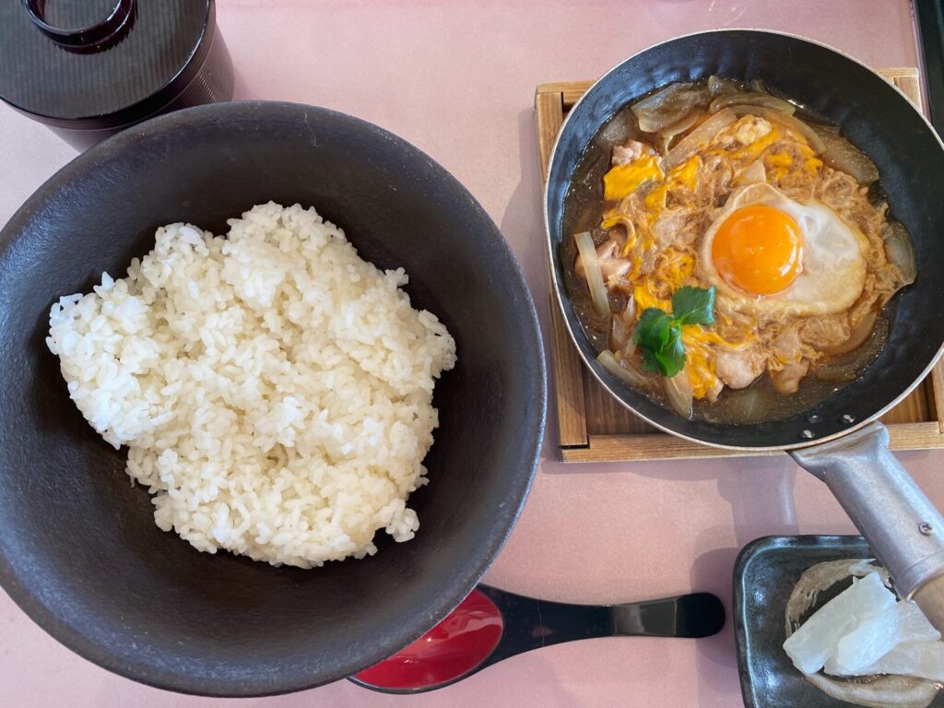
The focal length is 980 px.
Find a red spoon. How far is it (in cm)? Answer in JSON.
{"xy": [528, 631], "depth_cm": 40.0}
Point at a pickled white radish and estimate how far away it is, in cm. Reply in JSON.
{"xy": [836, 622], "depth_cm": 39.3}
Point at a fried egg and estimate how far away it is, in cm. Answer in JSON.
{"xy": [782, 254], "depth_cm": 41.3}
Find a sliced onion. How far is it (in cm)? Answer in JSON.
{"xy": [783, 122], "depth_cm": 42.8}
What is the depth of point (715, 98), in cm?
42.8
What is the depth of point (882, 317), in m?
0.421
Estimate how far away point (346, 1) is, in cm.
44.5
